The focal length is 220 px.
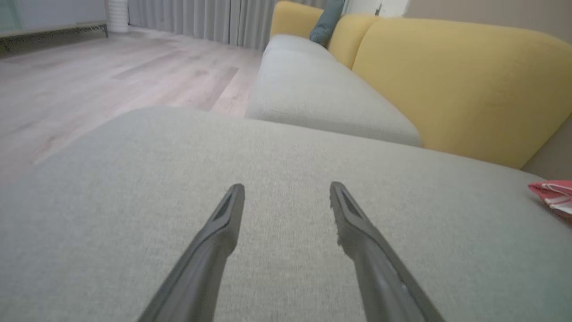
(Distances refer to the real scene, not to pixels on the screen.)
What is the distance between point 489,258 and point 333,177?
204mm

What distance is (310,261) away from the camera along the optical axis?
204 millimetres

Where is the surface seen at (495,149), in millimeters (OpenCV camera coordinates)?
(616, -63, 615)

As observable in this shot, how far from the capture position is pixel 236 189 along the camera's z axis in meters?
0.097

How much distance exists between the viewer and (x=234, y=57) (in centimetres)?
263.1

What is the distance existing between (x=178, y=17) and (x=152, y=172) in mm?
3912

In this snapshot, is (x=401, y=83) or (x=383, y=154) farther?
(x=401, y=83)

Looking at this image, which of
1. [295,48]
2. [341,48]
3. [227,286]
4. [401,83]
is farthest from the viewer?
[341,48]

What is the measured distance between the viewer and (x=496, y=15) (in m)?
0.851

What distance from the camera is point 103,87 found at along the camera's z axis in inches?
50.86

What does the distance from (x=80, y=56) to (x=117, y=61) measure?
0.955ft

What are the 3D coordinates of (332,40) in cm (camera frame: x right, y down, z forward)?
(45.5, -128.7, 212.3)

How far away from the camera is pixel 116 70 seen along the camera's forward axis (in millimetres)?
1563

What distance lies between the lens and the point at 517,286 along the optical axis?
8.64 inches

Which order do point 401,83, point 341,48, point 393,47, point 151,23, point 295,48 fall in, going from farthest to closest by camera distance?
point 151,23
point 341,48
point 295,48
point 393,47
point 401,83

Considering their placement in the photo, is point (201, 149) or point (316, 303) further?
point (201, 149)

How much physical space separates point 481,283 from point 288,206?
0.218m

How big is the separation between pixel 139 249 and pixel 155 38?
136.16 inches

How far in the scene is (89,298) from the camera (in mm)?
152

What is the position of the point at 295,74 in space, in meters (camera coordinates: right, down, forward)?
(0.036, -0.379, 0.856)

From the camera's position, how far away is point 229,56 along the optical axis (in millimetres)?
2663

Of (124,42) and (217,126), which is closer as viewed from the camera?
(217,126)

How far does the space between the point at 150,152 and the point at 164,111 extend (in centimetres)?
15.6
